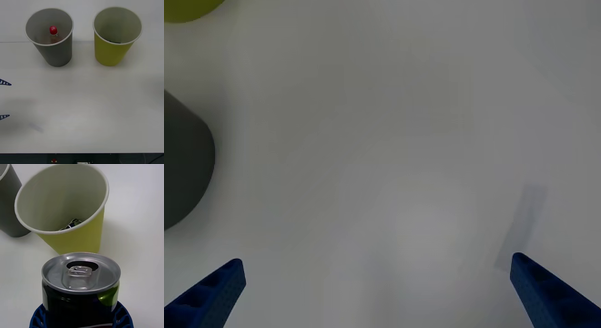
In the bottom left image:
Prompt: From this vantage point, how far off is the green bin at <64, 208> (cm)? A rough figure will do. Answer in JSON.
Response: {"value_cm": 45}

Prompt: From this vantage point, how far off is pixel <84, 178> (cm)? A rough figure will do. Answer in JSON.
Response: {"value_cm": 35}

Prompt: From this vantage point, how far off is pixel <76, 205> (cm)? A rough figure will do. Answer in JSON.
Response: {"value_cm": 44}

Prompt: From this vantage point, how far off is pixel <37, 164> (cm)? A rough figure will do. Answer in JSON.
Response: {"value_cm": 73}

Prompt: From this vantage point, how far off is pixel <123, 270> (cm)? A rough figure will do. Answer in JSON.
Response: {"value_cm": 42}

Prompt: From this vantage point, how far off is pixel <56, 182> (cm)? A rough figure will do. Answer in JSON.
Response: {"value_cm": 37}

